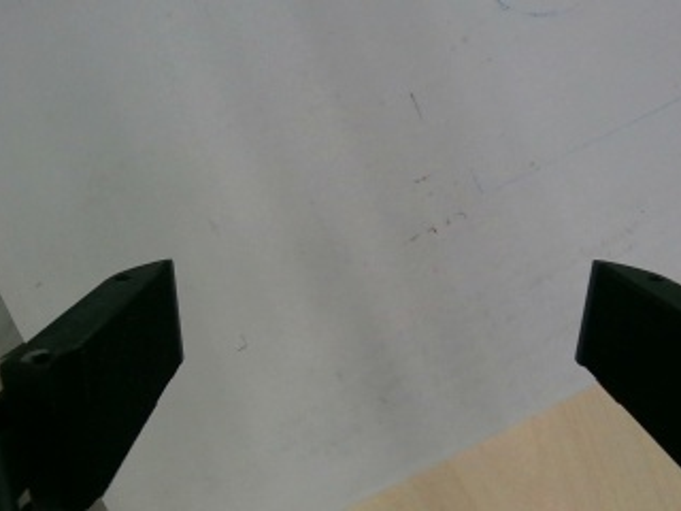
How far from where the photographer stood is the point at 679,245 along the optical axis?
0.852ft

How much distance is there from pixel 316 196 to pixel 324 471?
0.482ft

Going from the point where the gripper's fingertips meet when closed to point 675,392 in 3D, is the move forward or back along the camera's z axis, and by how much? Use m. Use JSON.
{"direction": "back", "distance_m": 0.035}

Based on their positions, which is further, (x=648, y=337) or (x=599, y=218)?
(x=599, y=218)

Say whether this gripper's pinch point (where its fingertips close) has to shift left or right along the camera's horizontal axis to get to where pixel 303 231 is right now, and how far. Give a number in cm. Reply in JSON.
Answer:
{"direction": "left", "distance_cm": 2.7}

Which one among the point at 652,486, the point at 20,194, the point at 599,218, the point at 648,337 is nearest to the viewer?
the point at 648,337

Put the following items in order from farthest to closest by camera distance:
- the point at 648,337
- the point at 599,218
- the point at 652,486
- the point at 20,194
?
the point at 652,486 → the point at 599,218 → the point at 20,194 → the point at 648,337

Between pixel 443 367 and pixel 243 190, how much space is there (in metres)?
0.143

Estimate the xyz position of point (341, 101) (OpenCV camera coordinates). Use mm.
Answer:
(1, -82, 245)

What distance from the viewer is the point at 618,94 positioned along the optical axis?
0.840 feet

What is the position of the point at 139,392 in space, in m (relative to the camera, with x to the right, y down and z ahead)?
(-0.035, 0.024, 0.079)

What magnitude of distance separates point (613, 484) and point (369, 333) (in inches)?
7.08

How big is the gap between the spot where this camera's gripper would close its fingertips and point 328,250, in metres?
0.135

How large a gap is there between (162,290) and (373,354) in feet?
0.572

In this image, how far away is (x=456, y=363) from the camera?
0.825ft

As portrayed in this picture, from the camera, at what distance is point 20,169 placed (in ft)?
0.770

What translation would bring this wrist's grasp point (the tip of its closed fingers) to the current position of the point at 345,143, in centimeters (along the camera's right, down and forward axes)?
(-0.5, -6.6, 13.3)

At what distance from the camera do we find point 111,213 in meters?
0.238

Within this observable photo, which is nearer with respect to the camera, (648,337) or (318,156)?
(648,337)

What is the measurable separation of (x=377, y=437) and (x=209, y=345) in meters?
0.102

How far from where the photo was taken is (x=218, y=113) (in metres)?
0.241

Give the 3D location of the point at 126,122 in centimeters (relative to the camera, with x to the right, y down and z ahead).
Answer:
(-11.1, -6.9, 23.8)

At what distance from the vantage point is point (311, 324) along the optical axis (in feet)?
0.807

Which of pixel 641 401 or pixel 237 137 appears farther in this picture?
pixel 237 137

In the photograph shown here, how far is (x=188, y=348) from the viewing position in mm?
242

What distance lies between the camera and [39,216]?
236mm
